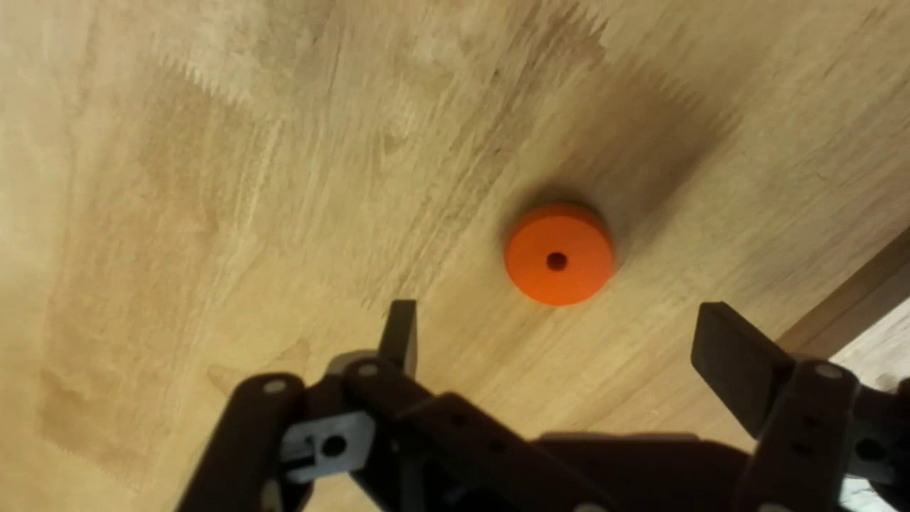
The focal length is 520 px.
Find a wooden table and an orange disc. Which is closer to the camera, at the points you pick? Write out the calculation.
Wooden table: pixel (214, 212), depth ≈ 20.7 cm
Orange disc: pixel (558, 285), depth ≈ 18.1 cm
Comparison: 18.1 < 20.7
Closer to the camera: orange disc
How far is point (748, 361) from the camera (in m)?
0.13
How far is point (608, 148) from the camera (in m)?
0.16
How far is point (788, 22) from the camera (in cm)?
13.8
